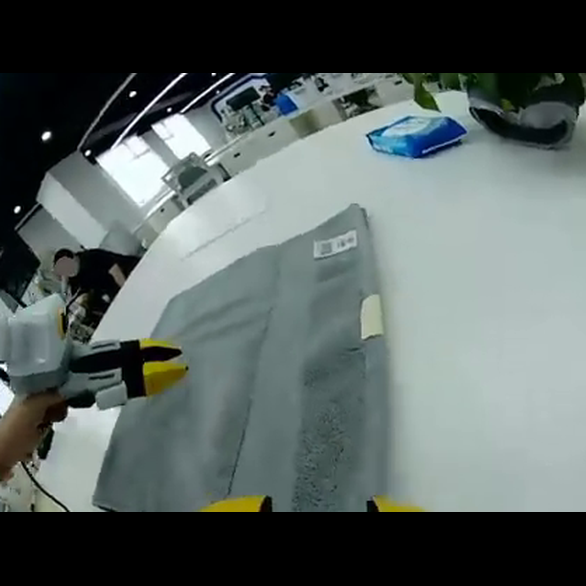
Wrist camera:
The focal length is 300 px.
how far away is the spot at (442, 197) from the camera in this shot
Roughly 293 mm.
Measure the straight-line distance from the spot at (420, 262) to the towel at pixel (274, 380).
Roughly 160 mm.
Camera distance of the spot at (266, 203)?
Estimated at 607 mm.
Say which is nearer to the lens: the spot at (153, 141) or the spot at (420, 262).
The spot at (420, 262) is nearer the lens.
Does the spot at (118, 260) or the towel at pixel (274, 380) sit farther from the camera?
The farther one is the spot at (118, 260).
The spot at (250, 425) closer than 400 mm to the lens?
yes
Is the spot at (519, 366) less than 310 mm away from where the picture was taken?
yes
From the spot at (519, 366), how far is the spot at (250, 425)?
It's about 191 mm.
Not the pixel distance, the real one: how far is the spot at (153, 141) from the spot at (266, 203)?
About 5410 mm, straight-line.
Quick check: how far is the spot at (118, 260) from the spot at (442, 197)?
My estimate is 2170 mm.
